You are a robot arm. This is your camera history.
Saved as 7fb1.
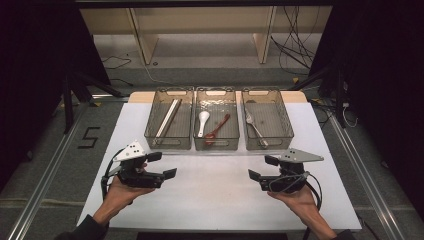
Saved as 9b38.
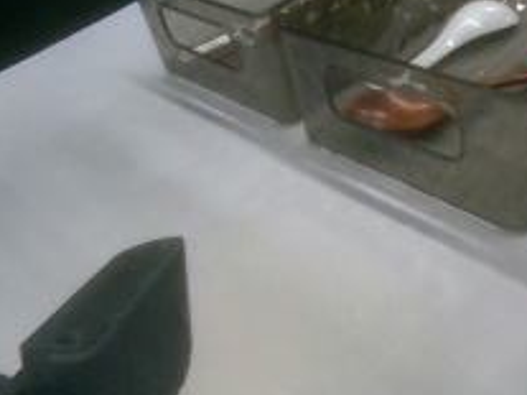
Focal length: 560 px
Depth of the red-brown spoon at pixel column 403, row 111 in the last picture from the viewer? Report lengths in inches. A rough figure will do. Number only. 12
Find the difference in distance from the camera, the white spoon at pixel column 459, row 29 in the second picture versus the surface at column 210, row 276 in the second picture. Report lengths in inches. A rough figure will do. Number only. 3
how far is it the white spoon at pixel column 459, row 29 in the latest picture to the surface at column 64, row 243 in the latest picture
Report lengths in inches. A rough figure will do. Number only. 11
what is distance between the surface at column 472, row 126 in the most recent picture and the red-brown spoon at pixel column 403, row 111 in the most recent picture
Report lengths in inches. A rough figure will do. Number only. 3
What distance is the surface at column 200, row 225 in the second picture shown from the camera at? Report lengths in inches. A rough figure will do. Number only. 12
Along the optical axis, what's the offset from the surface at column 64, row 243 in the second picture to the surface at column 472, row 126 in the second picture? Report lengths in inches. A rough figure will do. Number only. -4
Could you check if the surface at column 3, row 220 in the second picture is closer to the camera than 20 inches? yes
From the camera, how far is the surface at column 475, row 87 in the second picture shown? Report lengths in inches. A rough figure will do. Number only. 9
